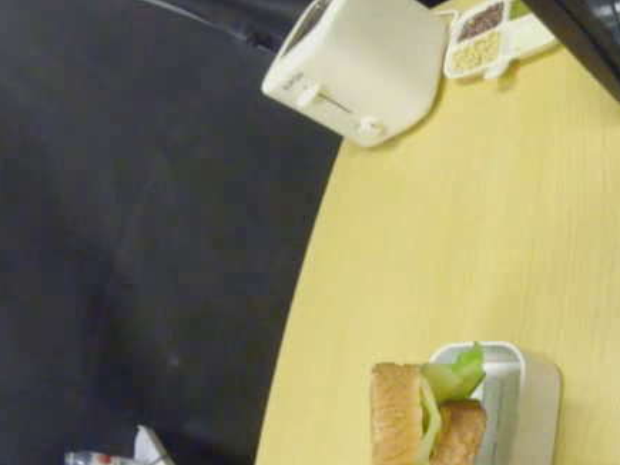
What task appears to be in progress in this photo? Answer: Placing a sandwich in a container
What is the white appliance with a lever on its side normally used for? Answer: It is normally used for toasting slices of bread.
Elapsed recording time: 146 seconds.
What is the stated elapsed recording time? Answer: The stated elapsed recording time is 146 seconds.
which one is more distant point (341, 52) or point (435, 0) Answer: Looking at point (341, 52) and point (435, 0), the one further back is point (435, 0).
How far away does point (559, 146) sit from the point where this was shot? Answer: The z-distance from the camera to point (559, 146) is 34.5 cm.
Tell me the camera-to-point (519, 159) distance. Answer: The distance from the camera to point (519, 159) is 38.0 cm.
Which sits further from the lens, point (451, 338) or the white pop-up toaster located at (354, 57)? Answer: Of the white pop-up toaster located at (354, 57) and point (451, 338), the more remote from the camera is the white pop-up toaster located at (354, 57).
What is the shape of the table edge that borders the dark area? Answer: Gently curved
